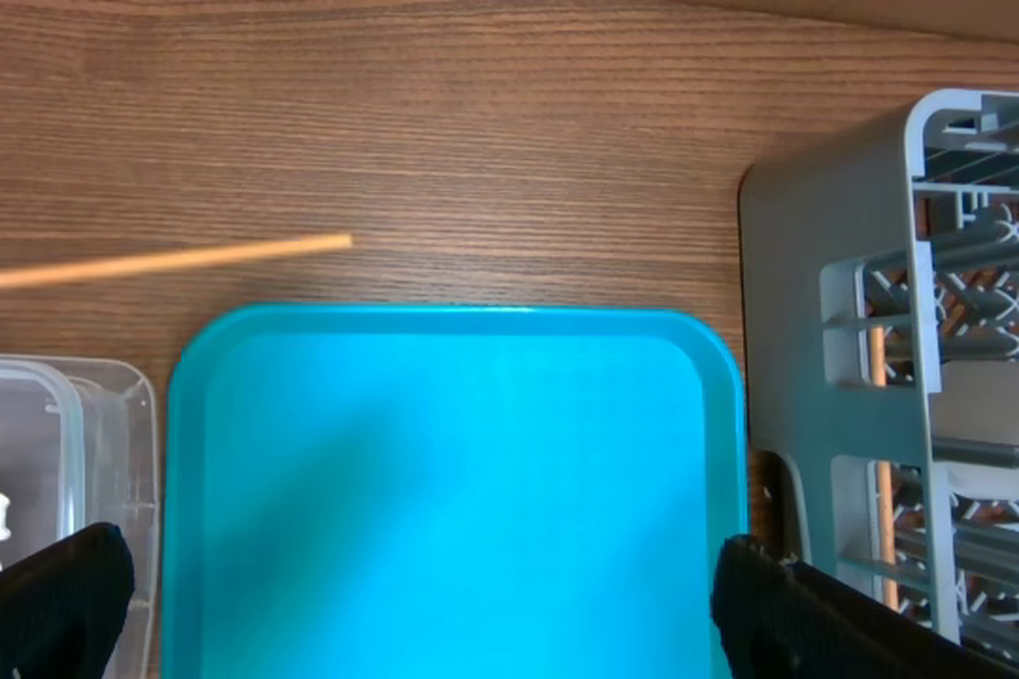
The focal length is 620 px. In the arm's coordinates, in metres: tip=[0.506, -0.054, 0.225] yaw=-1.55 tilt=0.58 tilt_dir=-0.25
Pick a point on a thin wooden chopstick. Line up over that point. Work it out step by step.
Thin wooden chopstick: at (4, 280)
Spot straight below the gripper: (345, 446)
Offset right in the image ≈ -0.167 m
Offset up in the image ≈ 0.080 m
Image right, in the arm's axes = (cos(yaw), sin(yaw)) = (cos(-1.55), sin(-1.55)) = (0.021, -1.000)
Image up, in the arm's axes = (-sin(yaw), cos(yaw)) = (1.000, 0.021)
Move = offset right × image right + offset up × image up = -0.167 × (0.021, -1.000) + 0.080 × (1.000, 0.021) = (0.076, 0.169) m
Goal = tip + move = (0.506, -0.054) + (0.076, 0.169) = (0.582, 0.115) m
Length of the move = √(0.076² + 0.169²) = 0.185 m
Already lined up (within 0.02 m)? 0.185 ≥ 0.02, so no
